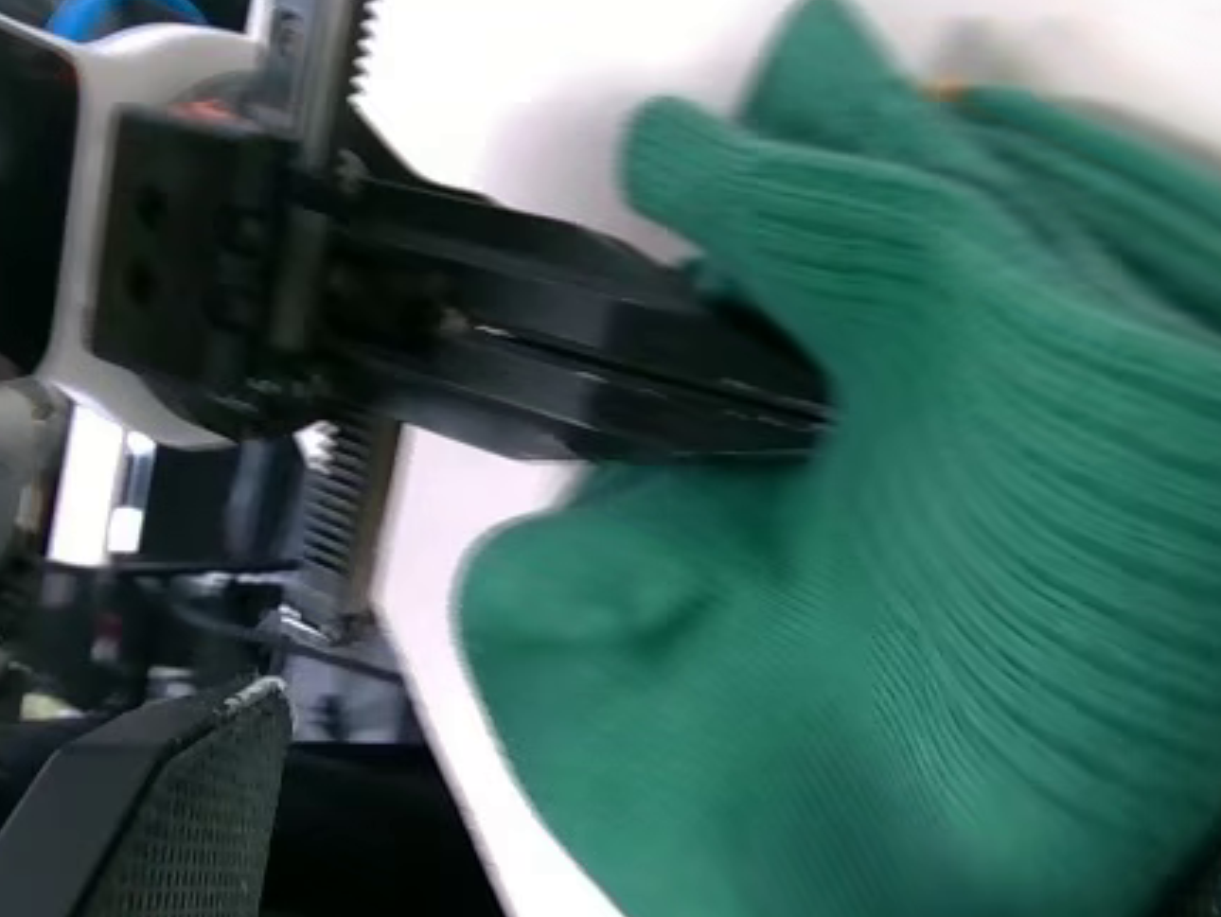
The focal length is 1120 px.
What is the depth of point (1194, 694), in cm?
6.9
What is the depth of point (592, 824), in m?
0.135
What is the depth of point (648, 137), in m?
0.127
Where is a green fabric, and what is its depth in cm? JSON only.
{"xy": [881, 716], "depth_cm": 9.1}
